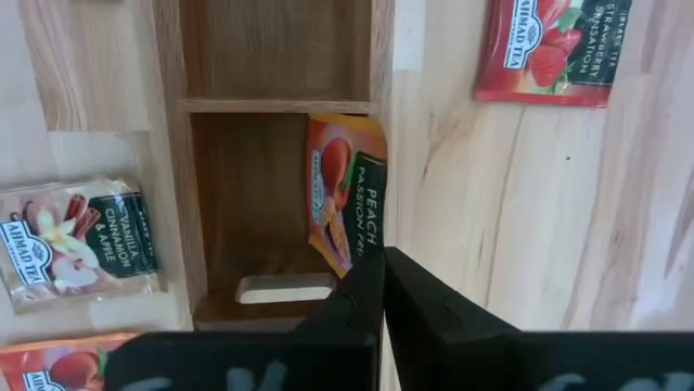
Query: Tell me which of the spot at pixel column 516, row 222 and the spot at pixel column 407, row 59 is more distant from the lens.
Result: spot at pixel column 516, row 222
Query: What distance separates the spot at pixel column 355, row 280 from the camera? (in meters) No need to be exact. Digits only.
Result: 0.08
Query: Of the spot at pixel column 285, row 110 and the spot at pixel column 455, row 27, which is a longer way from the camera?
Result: spot at pixel column 455, row 27
